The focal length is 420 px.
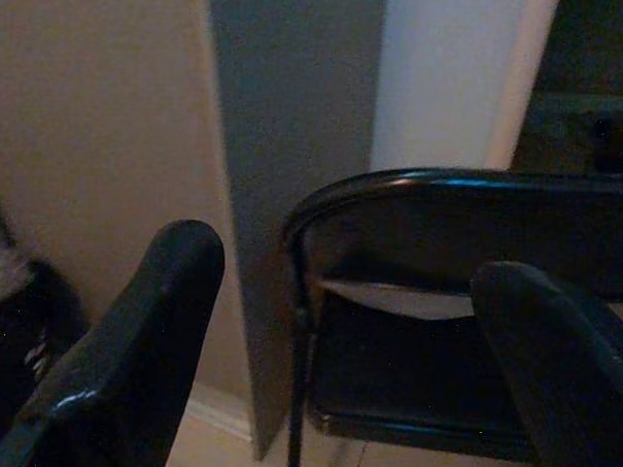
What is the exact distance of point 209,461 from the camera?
0.810 meters

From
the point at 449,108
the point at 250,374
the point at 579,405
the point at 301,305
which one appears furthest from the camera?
the point at 449,108

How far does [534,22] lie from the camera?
2.496ft

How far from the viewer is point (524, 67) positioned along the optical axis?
804 mm

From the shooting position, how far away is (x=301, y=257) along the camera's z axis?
0.427 m

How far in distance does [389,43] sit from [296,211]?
651 millimetres

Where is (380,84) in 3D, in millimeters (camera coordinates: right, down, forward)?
(152, -331, 928)

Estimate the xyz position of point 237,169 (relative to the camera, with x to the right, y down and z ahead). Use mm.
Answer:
(-88, -75, 497)

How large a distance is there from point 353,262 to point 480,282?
0.324 meters

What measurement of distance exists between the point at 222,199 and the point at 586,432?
471 millimetres

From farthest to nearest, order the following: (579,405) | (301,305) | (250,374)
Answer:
(250,374) > (301,305) > (579,405)

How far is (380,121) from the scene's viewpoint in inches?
38.11

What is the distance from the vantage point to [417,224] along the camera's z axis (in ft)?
1.173

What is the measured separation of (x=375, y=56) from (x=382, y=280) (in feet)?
1.928

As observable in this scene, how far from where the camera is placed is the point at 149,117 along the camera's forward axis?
1.717 ft

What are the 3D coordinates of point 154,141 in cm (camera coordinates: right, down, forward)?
(-20.2, -11.8, 54.1)

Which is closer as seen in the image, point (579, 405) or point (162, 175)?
point (579, 405)

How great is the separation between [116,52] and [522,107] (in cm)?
75.1

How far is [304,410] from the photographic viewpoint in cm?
56.7

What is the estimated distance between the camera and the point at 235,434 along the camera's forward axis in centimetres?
85.6

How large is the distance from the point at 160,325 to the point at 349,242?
332mm

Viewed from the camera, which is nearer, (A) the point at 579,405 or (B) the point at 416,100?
(A) the point at 579,405

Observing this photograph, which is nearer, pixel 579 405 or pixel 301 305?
pixel 579 405
